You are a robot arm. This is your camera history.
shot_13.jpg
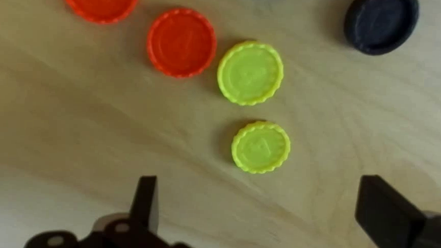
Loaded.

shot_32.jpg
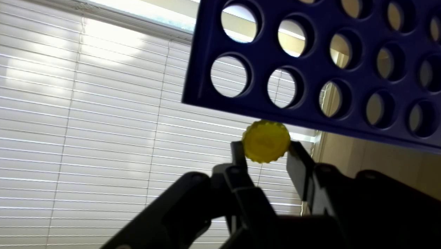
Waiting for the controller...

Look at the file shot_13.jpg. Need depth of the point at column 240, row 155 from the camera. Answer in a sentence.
The depth of the point at column 240, row 155 is 0.210 meters.
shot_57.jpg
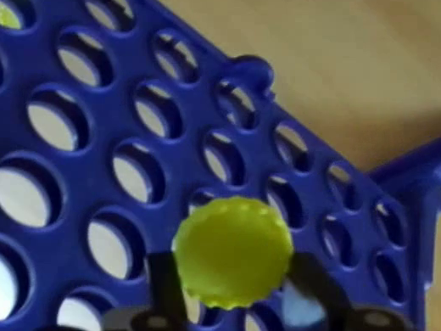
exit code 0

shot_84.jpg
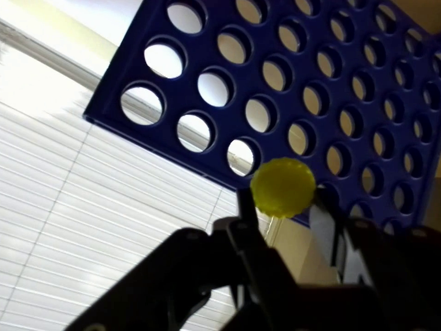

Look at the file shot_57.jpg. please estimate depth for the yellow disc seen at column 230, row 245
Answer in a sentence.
From where the picture was taken, the yellow disc seen at column 230, row 245 is about 0.164 meters away.
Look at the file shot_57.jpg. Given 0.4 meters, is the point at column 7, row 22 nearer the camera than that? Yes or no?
Yes.
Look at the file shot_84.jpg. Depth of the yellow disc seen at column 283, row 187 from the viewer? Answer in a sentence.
The distance between the lens and the yellow disc seen at column 283, row 187 is 0.159 meters.
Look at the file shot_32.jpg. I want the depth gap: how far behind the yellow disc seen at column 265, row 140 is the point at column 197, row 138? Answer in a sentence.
Relative to the yellow disc seen at column 265, row 140, the point at column 197, row 138 is further back by 0.542 meters.
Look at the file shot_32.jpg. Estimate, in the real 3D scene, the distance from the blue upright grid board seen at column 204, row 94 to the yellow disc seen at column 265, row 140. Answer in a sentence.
The vector from the blue upright grid board seen at column 204, row 94 to the yellow disc seen at column 265, row 140 has a length of 0.048 meters.
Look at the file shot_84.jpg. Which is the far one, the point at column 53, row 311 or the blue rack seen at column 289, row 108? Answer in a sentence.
Of the two, the point at column 53, row 311 and the blue rack seen at column 289, row 108, the farther is the point at column 53, row 311.
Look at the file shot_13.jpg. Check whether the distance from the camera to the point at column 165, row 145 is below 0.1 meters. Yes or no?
No.
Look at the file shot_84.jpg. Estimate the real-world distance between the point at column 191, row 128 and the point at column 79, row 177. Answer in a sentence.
The distance from the point at column 191, row 128 to the point at column 79, row 177 is 0.265 meters.
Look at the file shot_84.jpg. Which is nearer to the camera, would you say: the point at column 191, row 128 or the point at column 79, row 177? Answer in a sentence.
Of the point at column 191, row 128 and the point at column 79, row 177, nearest the camera position is the point at column 79, row 177.
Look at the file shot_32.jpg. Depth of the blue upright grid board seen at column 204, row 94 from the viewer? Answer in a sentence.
The depth of the blue upright grid board seen at column 204, row 94 is 0.147 meters.
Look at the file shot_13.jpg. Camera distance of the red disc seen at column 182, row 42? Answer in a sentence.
The red disc seen at column 182, row 42 appears at a camera distance of 0.173 meters.
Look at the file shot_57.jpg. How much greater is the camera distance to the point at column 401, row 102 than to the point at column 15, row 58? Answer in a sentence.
Depth-wise, the point at column 401, row 102 exceeds the point at column 15, row 58 by 0.162 meters.
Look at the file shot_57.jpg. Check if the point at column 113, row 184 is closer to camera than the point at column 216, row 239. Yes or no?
No.
